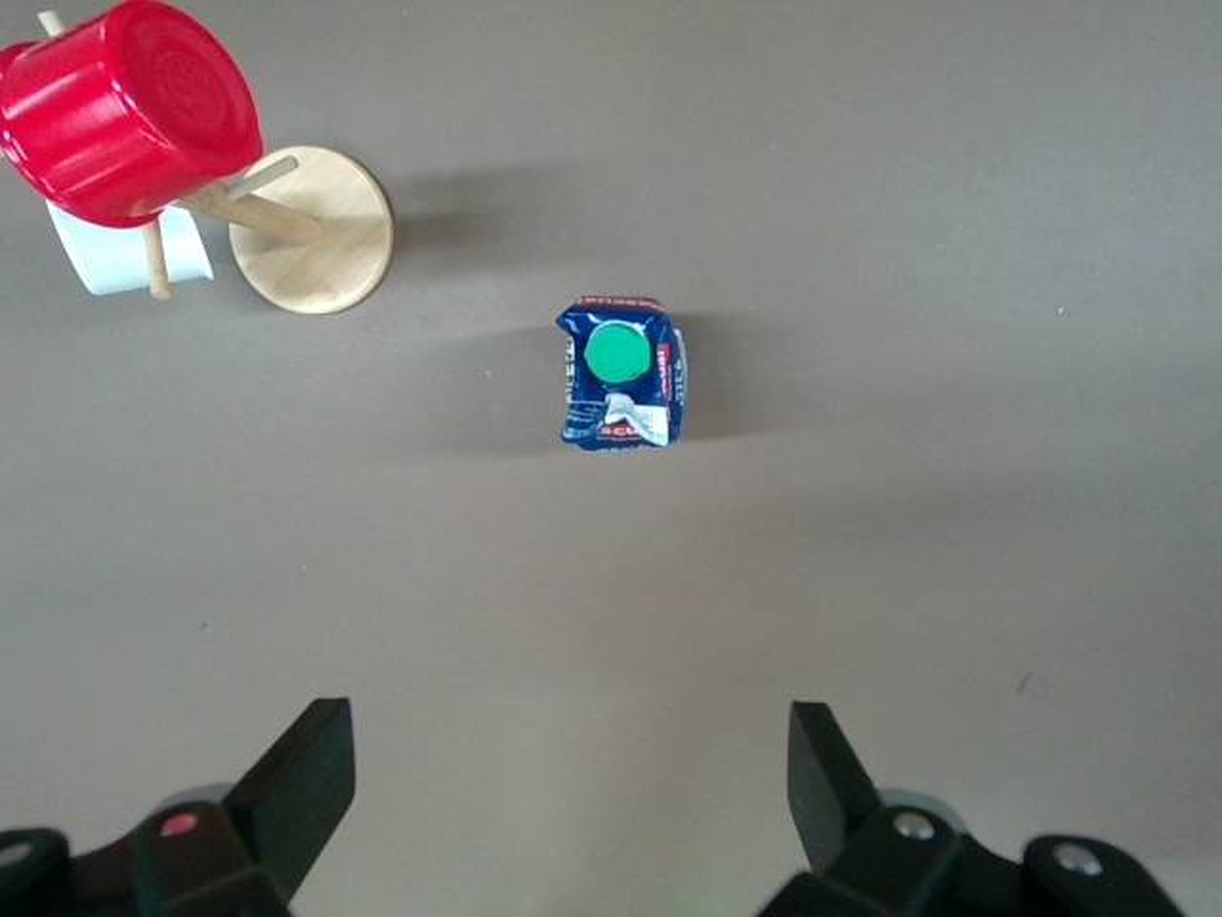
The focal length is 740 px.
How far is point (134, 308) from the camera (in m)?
0.590
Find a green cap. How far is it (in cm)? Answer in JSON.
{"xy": [617, 348], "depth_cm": 39.4}
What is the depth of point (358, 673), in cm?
63.9
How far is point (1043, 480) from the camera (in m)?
0.589
